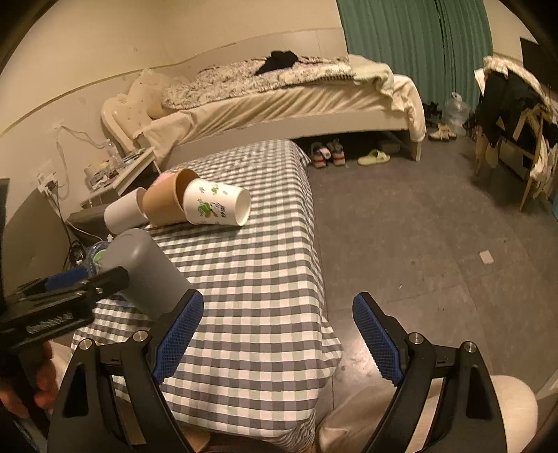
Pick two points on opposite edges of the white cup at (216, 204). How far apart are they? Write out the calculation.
Real span: about 5.8 cm
Opposite edges: (216, 223), (217, 182)
Apparent span = sqrt((217 - 216)^2 + (223 - 182)^2) = 41 px
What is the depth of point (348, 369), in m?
0.543
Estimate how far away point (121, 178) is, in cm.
88.9
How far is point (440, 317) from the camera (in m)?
0.561
